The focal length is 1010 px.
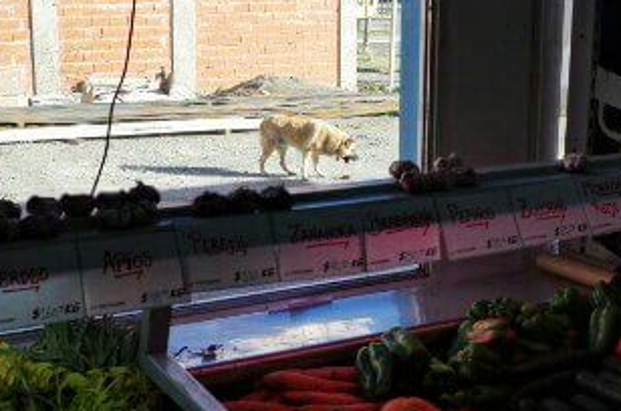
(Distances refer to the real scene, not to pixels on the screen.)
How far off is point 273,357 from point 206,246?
941mm

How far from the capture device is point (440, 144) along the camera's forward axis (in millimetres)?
3771

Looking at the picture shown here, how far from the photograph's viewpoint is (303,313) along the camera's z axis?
144 inches

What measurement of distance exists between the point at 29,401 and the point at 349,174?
2.20 metres

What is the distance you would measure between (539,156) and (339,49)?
92cm

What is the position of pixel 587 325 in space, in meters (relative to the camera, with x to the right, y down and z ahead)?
(0.87, 0.38, 3.23)

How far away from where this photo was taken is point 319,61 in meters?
3.79

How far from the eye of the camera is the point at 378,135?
159 inches

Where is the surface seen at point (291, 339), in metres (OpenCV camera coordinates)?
(-0.06, 0.44, 3.36)

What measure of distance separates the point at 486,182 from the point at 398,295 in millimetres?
1383

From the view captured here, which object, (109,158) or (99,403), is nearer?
(99,403)

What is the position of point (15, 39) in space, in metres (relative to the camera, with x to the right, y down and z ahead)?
(-0.93, -0.52, 3.13)

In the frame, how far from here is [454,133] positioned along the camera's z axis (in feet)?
12.5

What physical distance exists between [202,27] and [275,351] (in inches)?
45.7

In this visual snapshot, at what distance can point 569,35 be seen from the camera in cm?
395

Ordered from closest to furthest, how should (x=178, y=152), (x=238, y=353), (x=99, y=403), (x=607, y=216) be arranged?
(x=99, y=403) < (x=607, y=216) < (x=238, y=353) < (x=178, y=152)

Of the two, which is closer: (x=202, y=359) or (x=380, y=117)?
(x=202, y=359)

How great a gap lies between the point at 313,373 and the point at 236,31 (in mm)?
1282

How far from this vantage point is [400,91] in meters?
3.94

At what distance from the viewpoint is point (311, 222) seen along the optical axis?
2.21 meters

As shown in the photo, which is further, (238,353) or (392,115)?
(392,115)

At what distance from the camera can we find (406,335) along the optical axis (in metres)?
2.98

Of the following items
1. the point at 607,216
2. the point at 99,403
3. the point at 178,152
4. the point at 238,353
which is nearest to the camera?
the point at 99,403
